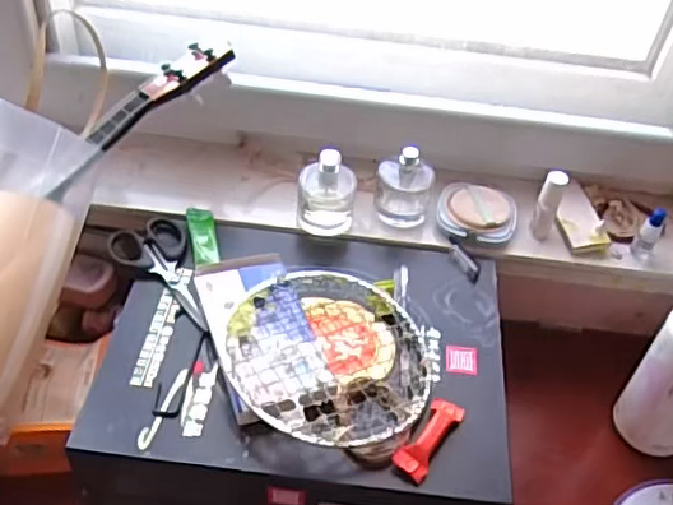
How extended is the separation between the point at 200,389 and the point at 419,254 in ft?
0.952

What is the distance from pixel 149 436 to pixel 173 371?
0.187 feet

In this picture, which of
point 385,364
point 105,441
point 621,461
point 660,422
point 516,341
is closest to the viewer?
point 105,441

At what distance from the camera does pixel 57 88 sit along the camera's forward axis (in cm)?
68.4

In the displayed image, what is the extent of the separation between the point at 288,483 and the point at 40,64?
43.0 centimetres

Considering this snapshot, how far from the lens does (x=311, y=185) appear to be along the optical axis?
645 mm

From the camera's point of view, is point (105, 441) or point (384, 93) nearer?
point (105, 441)

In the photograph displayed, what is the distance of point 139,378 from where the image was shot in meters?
0.537

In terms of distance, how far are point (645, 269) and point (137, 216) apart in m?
0.470

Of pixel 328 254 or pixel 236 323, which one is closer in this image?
pixel 236 323

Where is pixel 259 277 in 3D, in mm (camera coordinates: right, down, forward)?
(-63, 20, 586)

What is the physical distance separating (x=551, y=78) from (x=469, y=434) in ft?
1.116

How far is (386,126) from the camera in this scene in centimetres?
72.4

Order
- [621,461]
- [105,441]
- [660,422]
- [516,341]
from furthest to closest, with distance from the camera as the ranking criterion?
[516,341] > [621,461] > [660,422] > [105,441]

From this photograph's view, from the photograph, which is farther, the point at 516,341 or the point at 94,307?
the point at 516,341

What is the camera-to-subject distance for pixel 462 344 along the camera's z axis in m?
0.587

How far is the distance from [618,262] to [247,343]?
365mm

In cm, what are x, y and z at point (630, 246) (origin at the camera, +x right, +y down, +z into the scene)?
(27.7, -0.5, 67.8)

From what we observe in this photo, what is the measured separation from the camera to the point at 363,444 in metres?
0.498

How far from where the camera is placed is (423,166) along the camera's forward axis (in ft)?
2.166

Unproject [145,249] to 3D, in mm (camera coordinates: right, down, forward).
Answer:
(-166, -3, 625)

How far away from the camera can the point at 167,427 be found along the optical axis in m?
0.512

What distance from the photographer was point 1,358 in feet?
1.730
